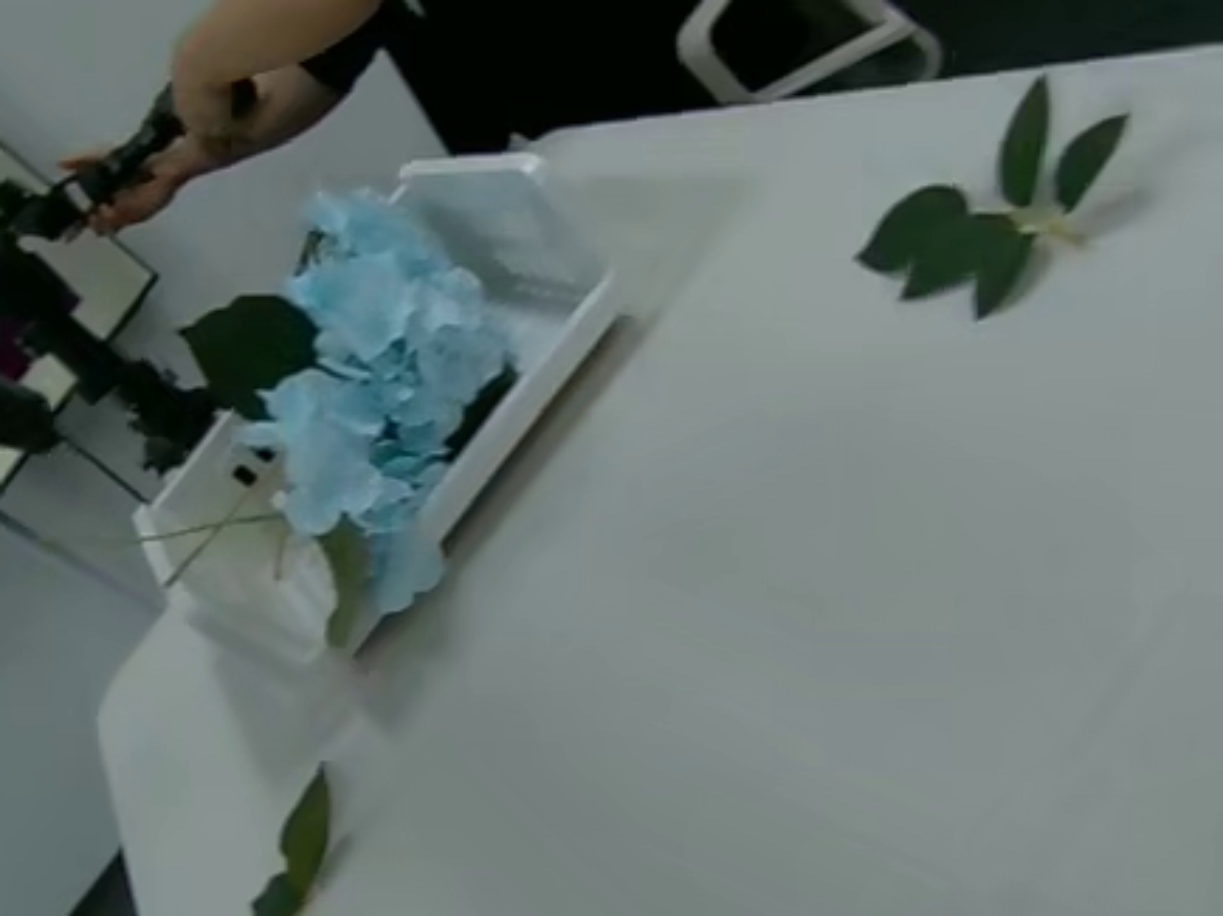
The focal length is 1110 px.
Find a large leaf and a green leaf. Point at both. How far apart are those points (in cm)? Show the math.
Large leaf: pixel (238, 350), depth ~ 69.9 cm
Green leaf: pixel (1094, 150), depth ~ 50.0 cm
Gap across the image ~ 44.4 cm
Depth gap = 69.9 - 50.0 = 19.9 cm
Straight-line distance = sqrt(gap across the image**2 + depth gap**2) = sqrt(44.4**2 + 19.9**2) = 48.7 cm
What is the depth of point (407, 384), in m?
0.72
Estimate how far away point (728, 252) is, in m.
0.70
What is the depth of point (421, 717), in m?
0.65
